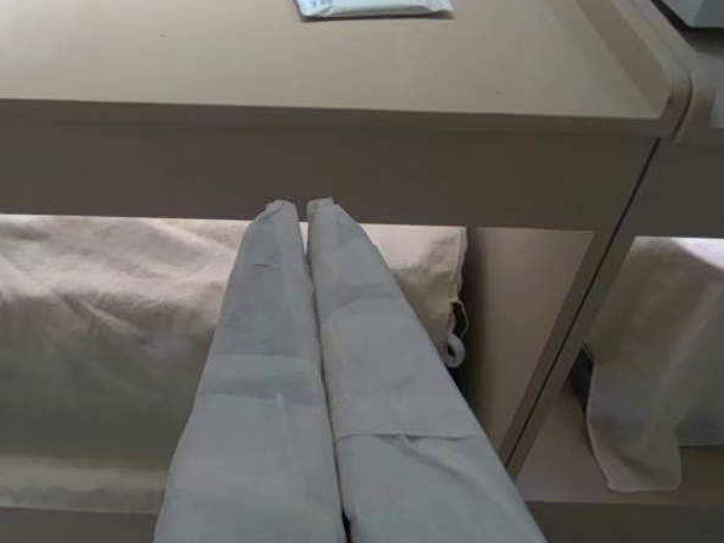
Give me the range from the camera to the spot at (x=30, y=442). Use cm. roughly 84.6 centimeters
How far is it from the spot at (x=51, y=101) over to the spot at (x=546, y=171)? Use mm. roughly 349 millimeters
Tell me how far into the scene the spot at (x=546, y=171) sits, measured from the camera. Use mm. roughly 591 millimeters
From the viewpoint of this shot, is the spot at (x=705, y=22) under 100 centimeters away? yes
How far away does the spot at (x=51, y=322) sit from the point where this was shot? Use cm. roughly 80.6 centimeters
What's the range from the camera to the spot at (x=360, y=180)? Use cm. roughly 57.1 centimeters
